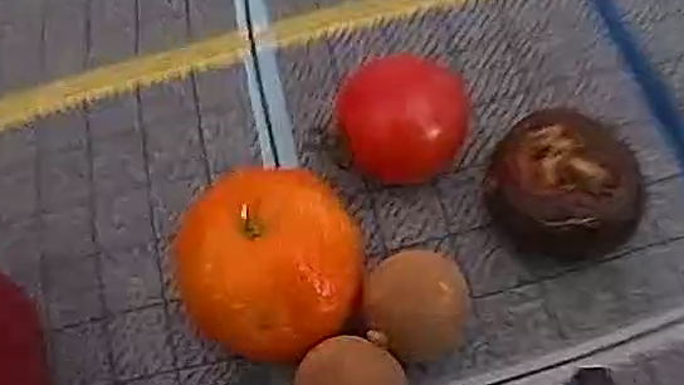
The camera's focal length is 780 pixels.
Which way should a wrist camera swing, left or right, to re-center its view from the red fruit at (402, 117) to the dark brown fruit at (562, 183)?
A: left
B: right

B

Which direction, left or right, should a viewer glance to move from the dark brown fruit at (562, 183) over to the red fruit at (402, 117) in this picture?
A: left
B: right

A

Turn the image a quarter turn counterclockwise. Which of the red fruit at (402, 117) or the dark brown fruit at (562, 183) would then be further right?
A: the dark brown fruit
B: the red fruit

A

